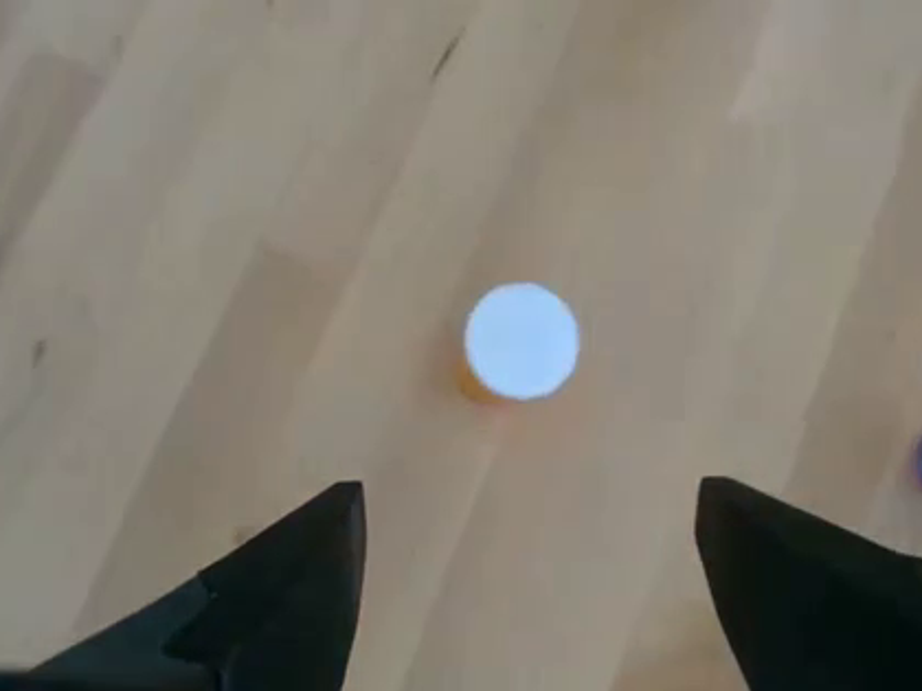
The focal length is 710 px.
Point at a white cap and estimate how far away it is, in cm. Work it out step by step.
Position in the image: (521, 330)
Endpoints: (522, 284), (522, 398)
Span in the image = 398 − 284 = 114 px
Actual span ≈ 4.4 cm
Depth = focal length × actual span ÷ span in the image = 710 × 4.4 ÷ 114 = 27.4 cm
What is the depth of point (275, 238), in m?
0.315
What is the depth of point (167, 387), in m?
0.292
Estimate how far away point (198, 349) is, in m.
0.297
